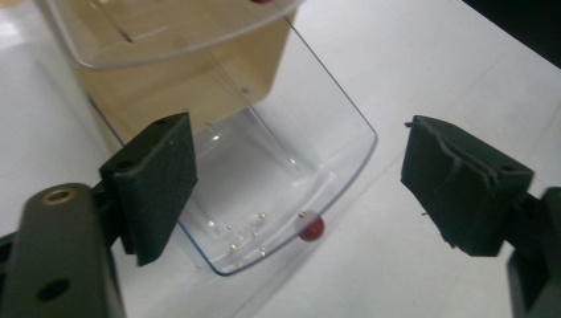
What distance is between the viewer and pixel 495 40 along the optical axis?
16.40 inches

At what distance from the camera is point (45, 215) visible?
2.45 inches

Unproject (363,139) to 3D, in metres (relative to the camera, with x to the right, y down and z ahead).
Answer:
(0.073, -0.017, 0.256)

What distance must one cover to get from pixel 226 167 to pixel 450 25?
0.40 m

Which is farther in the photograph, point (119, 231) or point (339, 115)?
point (339, 115)

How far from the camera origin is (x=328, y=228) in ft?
0.67

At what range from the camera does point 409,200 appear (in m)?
0.23

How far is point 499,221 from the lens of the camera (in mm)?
73

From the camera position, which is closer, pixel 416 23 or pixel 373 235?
pixel 373 235

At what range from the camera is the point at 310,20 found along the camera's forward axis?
328 millimetres

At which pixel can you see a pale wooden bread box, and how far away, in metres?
(199, 80), 0.221 metres

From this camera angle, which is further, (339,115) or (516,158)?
(516,158)

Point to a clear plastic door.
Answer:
(278,179)

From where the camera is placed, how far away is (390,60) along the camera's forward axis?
12.90 inches

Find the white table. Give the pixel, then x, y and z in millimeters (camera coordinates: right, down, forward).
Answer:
(430, 80), at (172, -91, 327)

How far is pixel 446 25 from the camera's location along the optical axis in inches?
15.86

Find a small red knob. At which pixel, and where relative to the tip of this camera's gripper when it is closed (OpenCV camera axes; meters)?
(311, 227), offset (0.013, 0.043, 0.054)

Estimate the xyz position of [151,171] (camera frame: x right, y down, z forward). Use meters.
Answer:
(-0.034, 0.003, 0.075)

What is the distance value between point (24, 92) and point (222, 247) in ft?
0.58

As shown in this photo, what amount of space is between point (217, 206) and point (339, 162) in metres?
0.10

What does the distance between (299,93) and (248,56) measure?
61 mm
